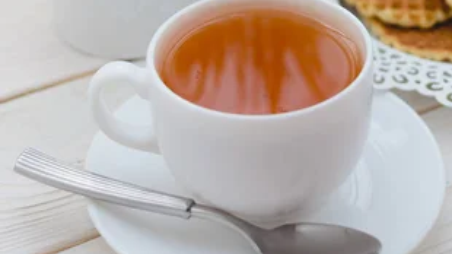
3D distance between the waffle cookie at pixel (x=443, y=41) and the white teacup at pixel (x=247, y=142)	173 mm
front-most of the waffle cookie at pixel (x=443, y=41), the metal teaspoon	The metal teaspoon
